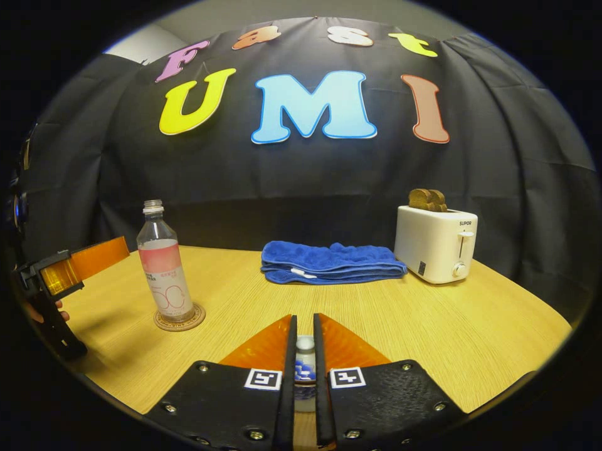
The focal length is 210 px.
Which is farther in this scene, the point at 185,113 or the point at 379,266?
the point at 185,113

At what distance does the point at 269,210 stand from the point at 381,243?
14.18 inches

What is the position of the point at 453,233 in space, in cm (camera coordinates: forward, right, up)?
(30.4, 29.4, -1.4)

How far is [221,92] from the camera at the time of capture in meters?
0.525

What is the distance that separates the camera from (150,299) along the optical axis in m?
0.277

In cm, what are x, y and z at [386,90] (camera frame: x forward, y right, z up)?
(48.3, 28.6, 52.2)

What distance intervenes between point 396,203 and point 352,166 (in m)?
0.181

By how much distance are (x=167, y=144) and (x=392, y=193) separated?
0.832 m

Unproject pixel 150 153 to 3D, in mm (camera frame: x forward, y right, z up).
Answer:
(603, -620, 346)

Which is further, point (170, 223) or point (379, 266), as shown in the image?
point (170, 223)

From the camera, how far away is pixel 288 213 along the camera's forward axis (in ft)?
1.931

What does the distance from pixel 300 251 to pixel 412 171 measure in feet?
1.430

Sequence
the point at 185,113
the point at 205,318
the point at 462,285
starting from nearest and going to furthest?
the point at 205,318 < the point at 462,285 < the point at 185,113

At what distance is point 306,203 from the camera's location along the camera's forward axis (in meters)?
0.576

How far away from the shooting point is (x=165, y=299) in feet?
0.693

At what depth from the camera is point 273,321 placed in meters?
0.255

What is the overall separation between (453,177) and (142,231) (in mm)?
812

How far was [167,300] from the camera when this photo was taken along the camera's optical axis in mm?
212

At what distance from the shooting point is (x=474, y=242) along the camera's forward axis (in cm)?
30.8

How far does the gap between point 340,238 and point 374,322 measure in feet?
1.180

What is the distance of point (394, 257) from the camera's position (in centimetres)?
47.0

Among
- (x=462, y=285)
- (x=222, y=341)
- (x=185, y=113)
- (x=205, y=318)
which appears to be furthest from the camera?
(x=185, y=113)

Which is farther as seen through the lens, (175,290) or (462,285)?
(462,285)
